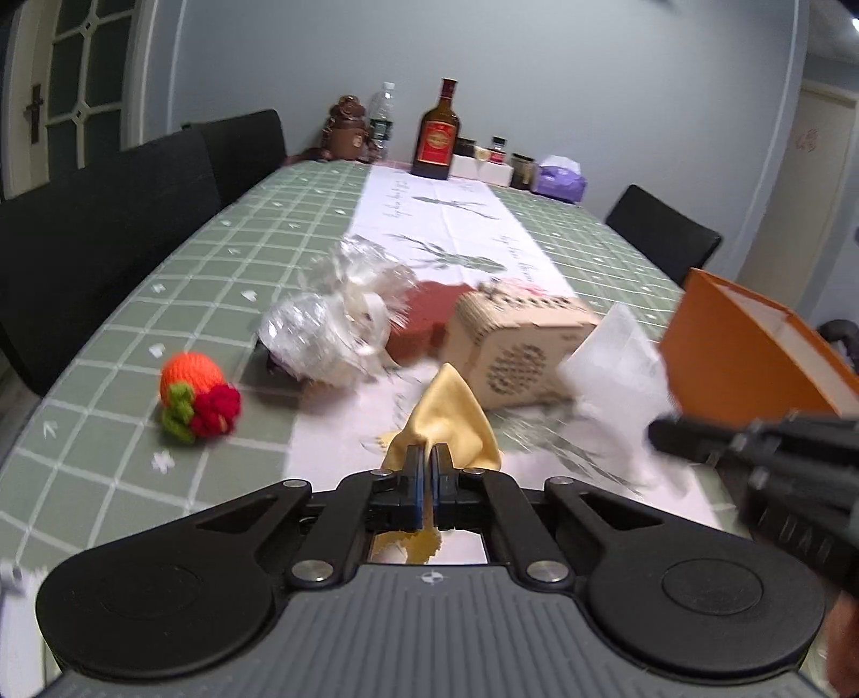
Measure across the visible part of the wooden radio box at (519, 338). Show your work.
Actual size ≈ 8.0 cm
Edges: (507, 407), (528, 292)
Apparent size = √((528 - 507)² + (407 - 292)²) = 117 px
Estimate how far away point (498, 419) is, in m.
0.270
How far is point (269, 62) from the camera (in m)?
0.785
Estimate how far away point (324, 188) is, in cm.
65.9
